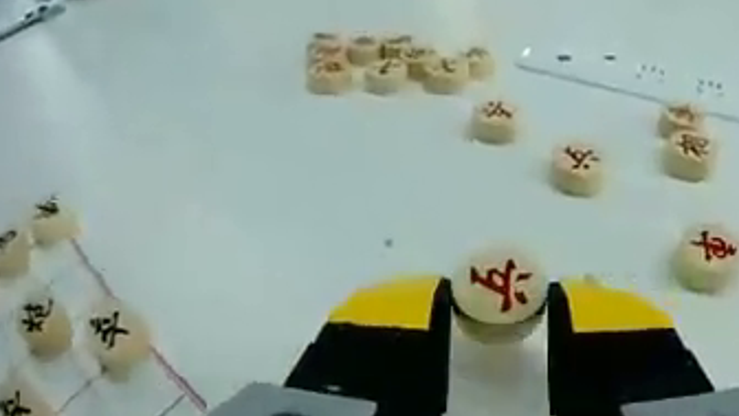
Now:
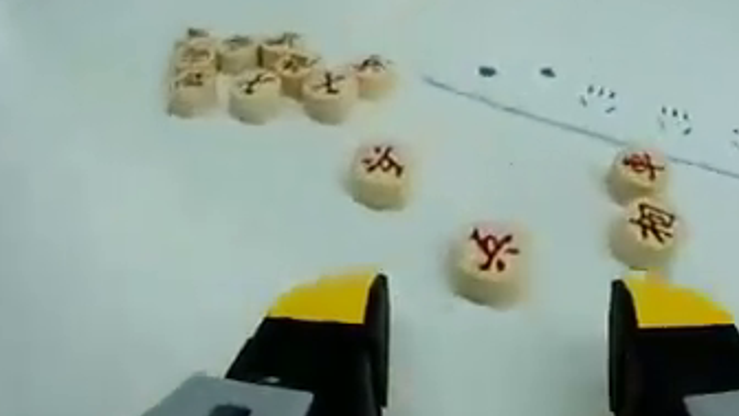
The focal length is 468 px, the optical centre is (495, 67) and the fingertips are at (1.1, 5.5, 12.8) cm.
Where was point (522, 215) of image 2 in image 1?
[597, 147]
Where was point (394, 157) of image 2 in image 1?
[505, 108]
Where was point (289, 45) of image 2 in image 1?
[407, 43]
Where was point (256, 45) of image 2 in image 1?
[379, 43]
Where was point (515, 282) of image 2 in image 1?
[595, 183]
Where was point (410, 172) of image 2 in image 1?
[515, 120]
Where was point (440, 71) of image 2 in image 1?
[527, 58]
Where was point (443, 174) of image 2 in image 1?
[538, 123]
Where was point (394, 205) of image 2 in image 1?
[506, 140]
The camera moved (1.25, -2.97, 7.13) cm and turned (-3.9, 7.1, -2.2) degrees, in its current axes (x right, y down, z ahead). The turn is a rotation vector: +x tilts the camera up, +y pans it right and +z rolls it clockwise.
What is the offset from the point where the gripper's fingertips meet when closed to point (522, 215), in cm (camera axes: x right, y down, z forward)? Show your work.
In image 1: (597, 147)
Lens distortion: small
With the camera's turn undone = (597, 147) rotated by (3.9, -7.1, 2.2) degrees = (534, 116)
Parallax in y = 116 - 215 = -99 px
Pixels from centre = 116 - 67 = 49 px
Depth = (focal length * move down - pixels from centre * move ahead) / parallax = (468 * (-2.97) - 49 * 7.13) / (-99) = (-1389.96 - 349.37) / (-99) = -1739.33 / (-99) = 17.6 cm
Right of the camera ≈ 1.1 cm
Down from the camera ≈ 5.8 cm
From the fingertips = (right, down, depth) - fingertips = (1.1, 5.8, 17.6) - (1.1, 5.5, 12.8) = (0.0, 0.3, 4.8) cm
If I closed now, would that point be between the fingertips? no
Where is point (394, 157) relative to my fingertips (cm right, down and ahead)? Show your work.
In image 1: (505, 108)
Lens distortion: small
With the camera's turn undone = (505, 108) rotated by (3.9, -7.1, 2.2) degrees = (446, 75)
Parallax in y = 75 - 157 = -82 px
Pixels from centre = 75 - 67 = 8 px
Depth = (focal length * move down - pixels from centre * move ahead) / parallax = (468 * (-2.97) - 8 * 7.13) / (-82) = (-1389.96 - 57.04) / (-82) = -1447 / (-82) = 17.6 cm
Right of the camera = (x - centre x) * depth / focal length = (394 - 495) * 17.6 / 468 = -3.8 cm
Down from the camera = (y - centre y) * depth / focal length = (157 - 67) * 17.6 / 468 = 3.4 cm
From the fingertips = (right, down, depth) - fingertips = (-3.8, 3.4, 17.6) - (1.1, 5.5, 12.8) = (-4.9, -2.1, 4.8) cm
If I closed now, would that point be between the fingertips? no
